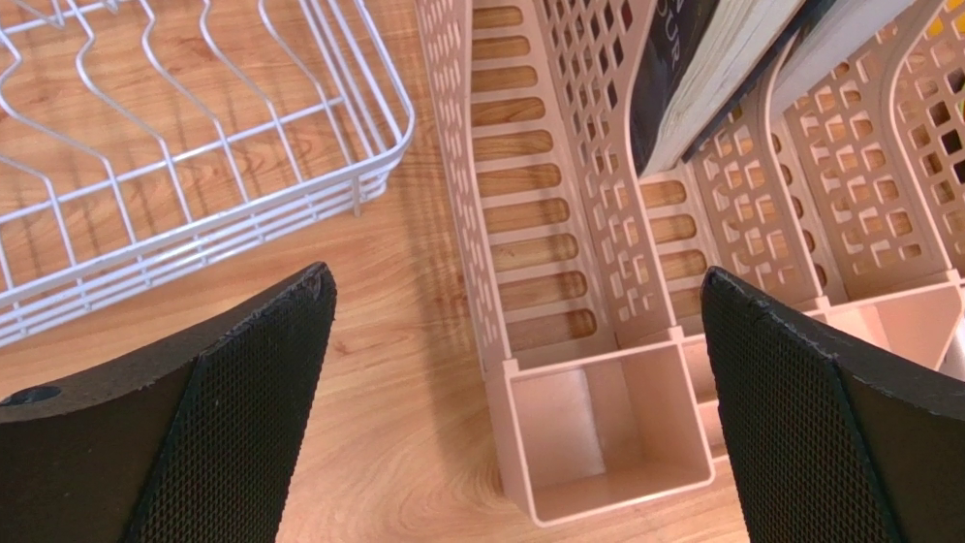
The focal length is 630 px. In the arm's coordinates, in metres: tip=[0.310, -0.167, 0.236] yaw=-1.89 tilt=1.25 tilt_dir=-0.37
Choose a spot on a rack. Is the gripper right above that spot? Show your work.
Rack: pixel (150, 98)
Going straight down, the gripper lands at: (460, 375)
Offset right in the picture ≈ -0.196 m
Offset up in the picture ≈ 0.156 m
Picture right, in the arm's axes = (cos(yaw), sin(yaw)) = (cos(-1.89), sin(-1.89)) = (-0.314, -0.949)
Picture up, in the arm's axes = (-sin(yaw), cos(yaw)) = (0.949, -0.314)
Move = offset right * picture right + offset up * picture up = -0.196 * (-0.314, -0.949) + 0.156 * (0.949, -0.314) = (0.210, 0.137) m
Goal = tip + move = (0.310, -0.167) + (0.210, 0.137) = (0.520, -0.030) m
Distance to move = sqrt(0.210^2 + 0.137^2) = 0.251 m
Lined up (within 0.02 m)? 0.251 >= 0.02, so no
